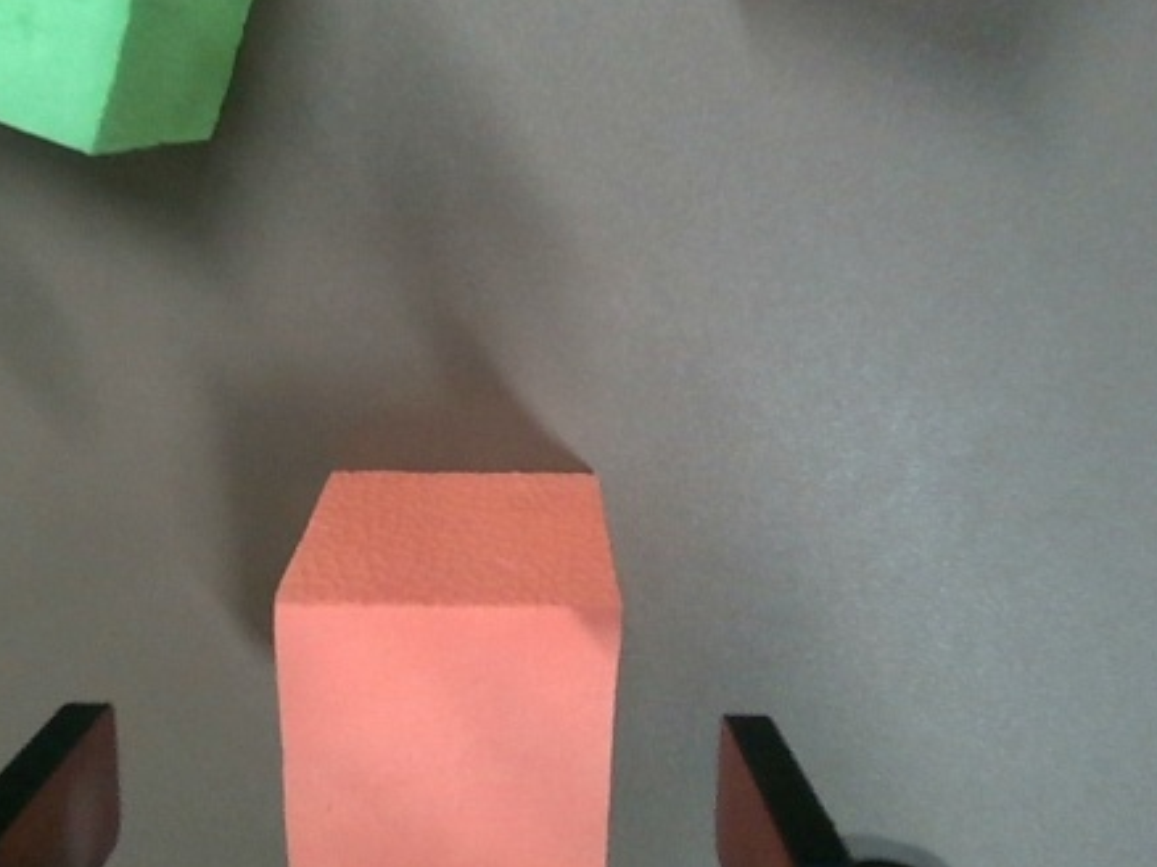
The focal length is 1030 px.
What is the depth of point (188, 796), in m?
0.255
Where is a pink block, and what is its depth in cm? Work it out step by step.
Pixel: (450, 603)
Opposite edges: (278, 684), (614, 684)
Size in the image = 614 − 278 = 336 px
Real size ≈ 5.7 cm
Distance from the camera = focal length × real size / size in the image = 1030 × 5.7 / 336 = 17.5 cm
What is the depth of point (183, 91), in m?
0.181
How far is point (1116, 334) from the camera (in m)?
0.215
